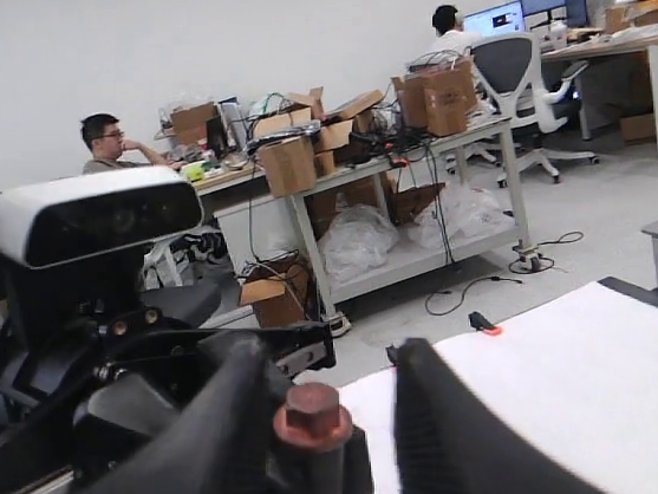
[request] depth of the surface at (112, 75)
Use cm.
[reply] 369.8
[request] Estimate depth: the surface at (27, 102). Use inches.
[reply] 141.9
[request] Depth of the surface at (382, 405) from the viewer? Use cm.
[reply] 10.7
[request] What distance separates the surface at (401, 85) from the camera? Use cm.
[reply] 250.9
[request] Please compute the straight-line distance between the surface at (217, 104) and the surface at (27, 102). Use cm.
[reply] 116.8
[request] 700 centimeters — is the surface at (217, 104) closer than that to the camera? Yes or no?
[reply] yes
